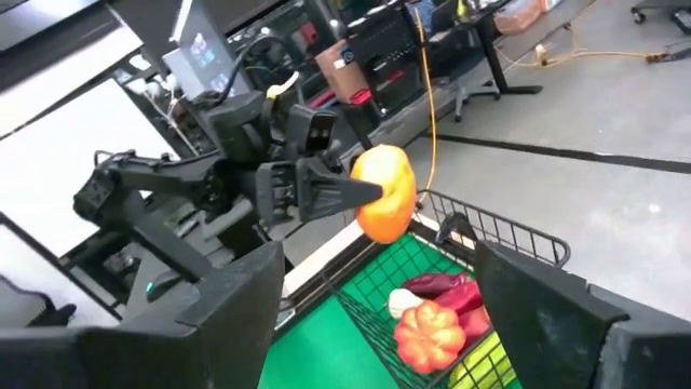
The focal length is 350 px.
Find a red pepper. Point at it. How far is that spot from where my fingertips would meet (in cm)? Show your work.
Where the fingertips would meet: at (385, 255), depth ≈ 10.9 cm
Red pepper: at (461, 298), depth ≈ 46.6 cm
Forward = object depth - fingertip depth = 46.6 - 10.9 = 35.7 cm
Right of the fingertips ≈ 13.6 cm
Down from the fingertips ≈ 11.9 cm
Total distance = sqrt(forward^2 + right^2 + down^2) = sqrt(35.7^2 + 13.6^2 + 11.9^2) = 40.0 cm
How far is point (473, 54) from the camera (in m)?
3.304
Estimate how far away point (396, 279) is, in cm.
64.6
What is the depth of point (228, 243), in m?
0.979
